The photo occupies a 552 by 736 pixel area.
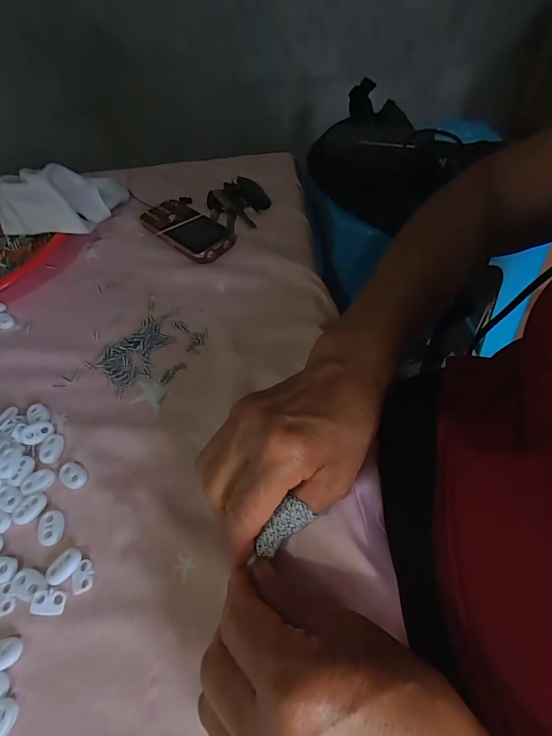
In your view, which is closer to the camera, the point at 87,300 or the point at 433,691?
the point at 433,691

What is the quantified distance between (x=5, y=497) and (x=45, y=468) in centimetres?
2.9

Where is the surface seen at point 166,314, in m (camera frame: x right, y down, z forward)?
(-0.105, -0.052, 0.364)

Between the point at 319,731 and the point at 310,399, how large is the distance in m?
0.138

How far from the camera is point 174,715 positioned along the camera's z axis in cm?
19.2

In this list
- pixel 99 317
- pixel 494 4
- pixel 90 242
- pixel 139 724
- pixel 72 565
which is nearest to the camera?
pixel 139 724

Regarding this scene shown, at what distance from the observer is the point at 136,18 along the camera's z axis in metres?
0.646

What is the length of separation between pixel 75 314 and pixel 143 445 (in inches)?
7.00

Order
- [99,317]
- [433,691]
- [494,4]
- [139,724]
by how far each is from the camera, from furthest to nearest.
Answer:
1. [494,4]
2. [99,317]
3. [139,724]
4. [433,691]

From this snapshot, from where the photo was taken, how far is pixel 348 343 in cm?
24.2

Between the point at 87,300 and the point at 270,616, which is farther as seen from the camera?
the point at 87,300

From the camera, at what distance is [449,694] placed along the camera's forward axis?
0.151 m

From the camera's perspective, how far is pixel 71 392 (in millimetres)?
318

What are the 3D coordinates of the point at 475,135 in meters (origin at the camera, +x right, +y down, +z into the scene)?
(0.299, -0.348, 0.565)

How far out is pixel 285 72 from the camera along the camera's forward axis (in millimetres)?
658

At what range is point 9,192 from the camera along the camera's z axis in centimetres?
40.3

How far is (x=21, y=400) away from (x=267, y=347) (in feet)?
0.691

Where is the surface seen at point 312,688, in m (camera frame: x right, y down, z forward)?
(0.013, 0.115, 0.136)

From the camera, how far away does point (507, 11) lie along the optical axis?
2.214 ft

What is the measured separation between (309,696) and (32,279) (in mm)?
445

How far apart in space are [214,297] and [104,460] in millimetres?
182

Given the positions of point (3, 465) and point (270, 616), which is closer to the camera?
point (270, 616)

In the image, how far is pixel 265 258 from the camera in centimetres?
39.3
